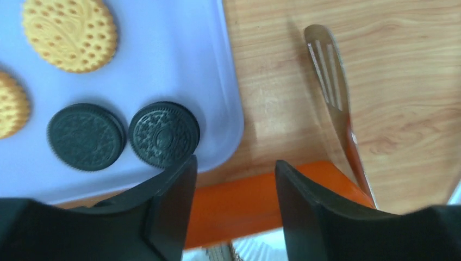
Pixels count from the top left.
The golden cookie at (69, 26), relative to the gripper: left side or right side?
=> left
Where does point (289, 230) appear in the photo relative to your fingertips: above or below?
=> below
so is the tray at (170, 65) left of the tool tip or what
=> yes
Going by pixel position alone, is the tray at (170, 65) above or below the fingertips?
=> above
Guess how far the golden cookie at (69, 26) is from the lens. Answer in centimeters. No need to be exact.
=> 13
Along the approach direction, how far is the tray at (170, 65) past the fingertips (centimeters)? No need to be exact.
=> 5
